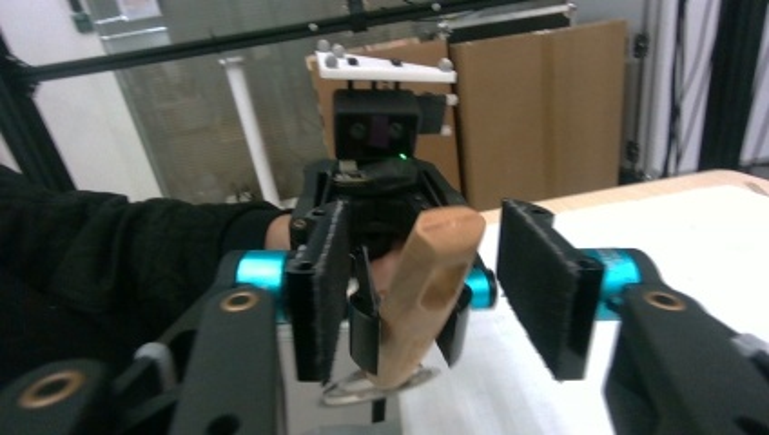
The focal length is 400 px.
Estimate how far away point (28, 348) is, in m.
0.284
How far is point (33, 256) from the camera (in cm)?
31.9
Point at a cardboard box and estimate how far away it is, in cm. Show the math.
Location: (541, 78)
Opposite edges: (461, 127), (621, 104)
Apparent size = sqrt((621 - 461)**2 + (127 - 104)**2) = 162 px
Real size ~ 73.6 cm
Distance = focal length * real size / apparent size = 400 * 73.6 / 162 = 181.7 cm
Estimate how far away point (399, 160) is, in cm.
21.8
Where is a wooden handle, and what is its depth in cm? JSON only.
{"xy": [423, 292], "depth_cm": 10.6}
